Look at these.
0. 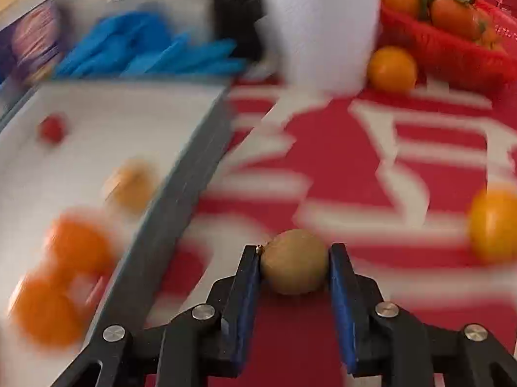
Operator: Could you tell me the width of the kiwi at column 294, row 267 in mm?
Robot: Approx. 24 millimeters
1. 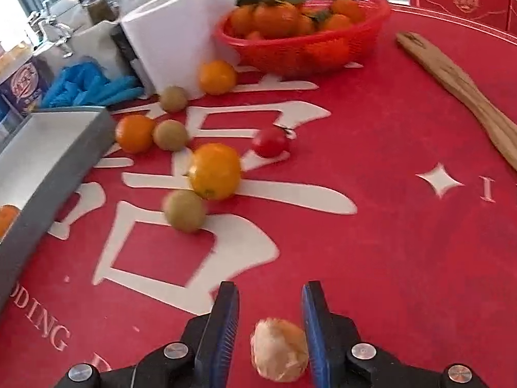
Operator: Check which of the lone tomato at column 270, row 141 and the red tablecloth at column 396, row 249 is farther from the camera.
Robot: The lone tomato
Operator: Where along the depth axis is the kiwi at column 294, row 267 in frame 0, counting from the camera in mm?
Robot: Approx. 100 millimeters
